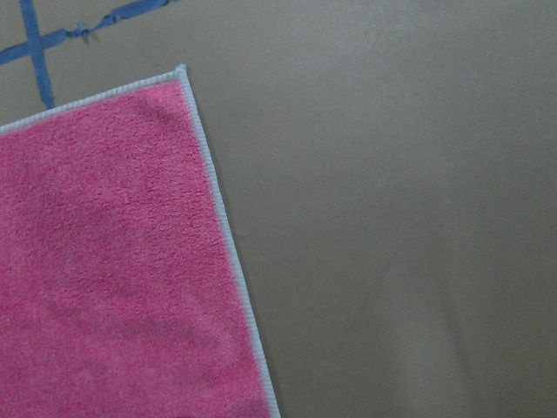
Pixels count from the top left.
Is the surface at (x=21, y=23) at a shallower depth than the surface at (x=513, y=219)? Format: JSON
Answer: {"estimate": false}
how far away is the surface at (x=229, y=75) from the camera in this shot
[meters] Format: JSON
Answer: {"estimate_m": 0.261}
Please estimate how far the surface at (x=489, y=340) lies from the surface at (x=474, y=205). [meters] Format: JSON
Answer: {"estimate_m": 0.078}
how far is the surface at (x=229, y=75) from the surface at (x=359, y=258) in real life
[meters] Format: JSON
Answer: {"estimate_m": 0.142}
